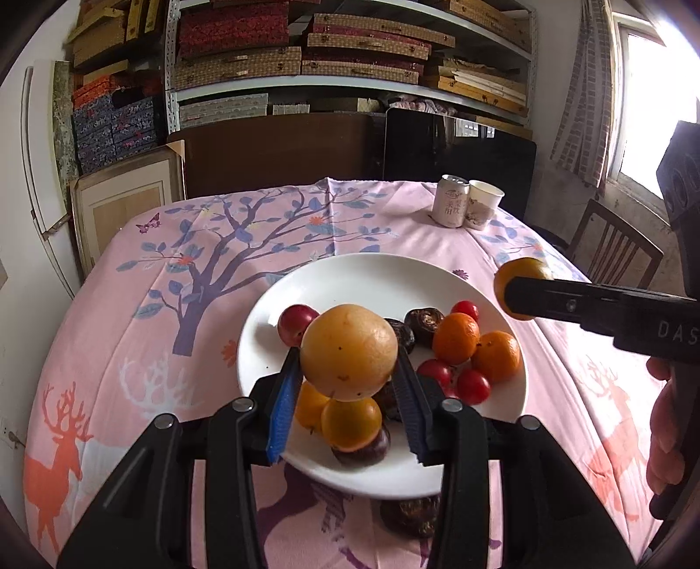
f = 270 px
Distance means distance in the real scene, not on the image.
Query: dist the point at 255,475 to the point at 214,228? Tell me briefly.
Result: roughly 39.5cm
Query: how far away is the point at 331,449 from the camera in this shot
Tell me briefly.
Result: Looks like 16.0cm.
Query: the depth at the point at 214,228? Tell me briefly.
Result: 42.1cm or so.
